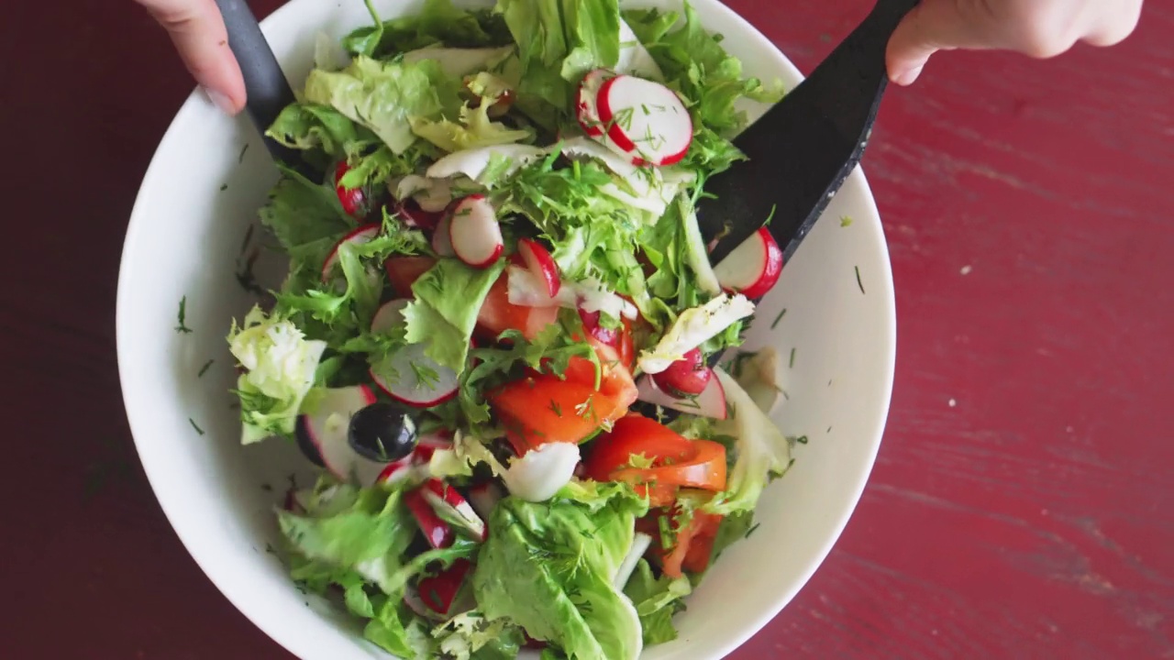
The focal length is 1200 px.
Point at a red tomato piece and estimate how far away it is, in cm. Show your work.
Pixel: (683, 470)
Opposite edges: (611, 479), (725, 464)
Size in pixels = √((725 − 611)² + (479 − 464)²) = 115 px
True size ≈ 3.9 cm
Depth = focal length × true size ÷ size in pixels = 1200 × 3.9 ÷ 115 = 40.7 cm
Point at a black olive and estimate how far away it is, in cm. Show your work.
Pixel: (382, 433)
Opposite edges: (348, 429), (415, 435)
Size in pixels = √((415 − 348)² + (435 − 429)²) = 67 px
True size ≈ 2.1 cm
Depth = focal length × true size ÷ size in pixels = 1200 × 2.1 ÷ 67 = 37.6 cm
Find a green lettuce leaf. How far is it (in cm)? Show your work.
Pixel: (367, 538)
Opposite edges: (277, 517), (472, 556)
Size in pixels = √((472 − 277)² + (556 − 517)²) = 199 px
True size ≈ 6.5 cm
Depth = focal length × true size ÷ size in pixels = 1200 × 6.5 ÷ 199 = 39.2 cm
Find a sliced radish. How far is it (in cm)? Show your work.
Pixel: (410, 367)
Opposite edges: (376, 313), (435, 405)
Size in pixels = √((435 − 376)² + (405 − 313)²) = 109 px
True size ≈ 3.7 cm
Depth = focal length × true size ÷ size in pixels = 1200 × 3.7 ÷ 109 = 40.7 cm
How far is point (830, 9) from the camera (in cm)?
47.3
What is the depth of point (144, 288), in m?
0.378
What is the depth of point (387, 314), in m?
0.400
